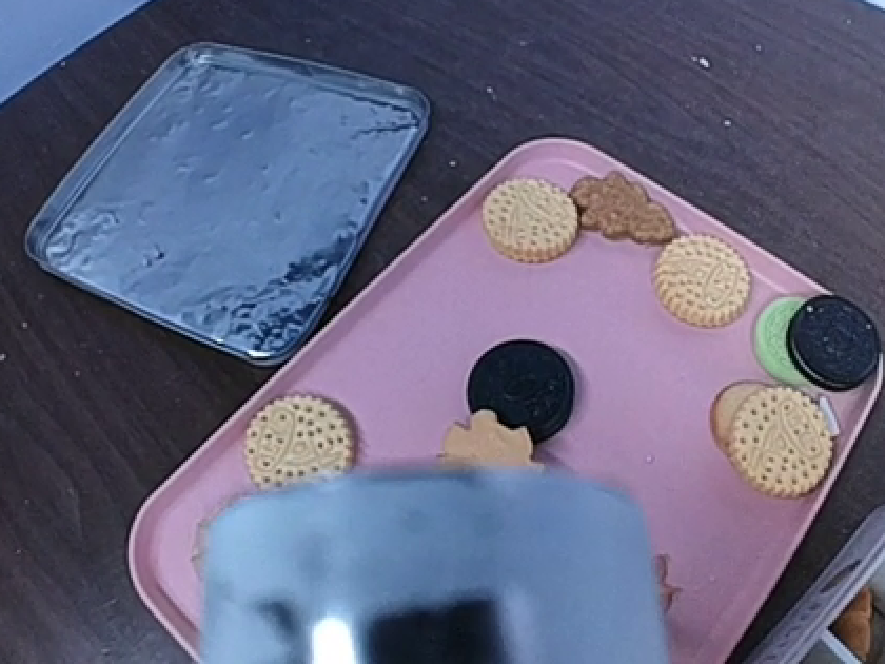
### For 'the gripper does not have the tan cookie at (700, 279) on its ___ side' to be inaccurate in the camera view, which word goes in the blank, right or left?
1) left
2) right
2

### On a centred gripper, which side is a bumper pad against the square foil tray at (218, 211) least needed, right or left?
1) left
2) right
2

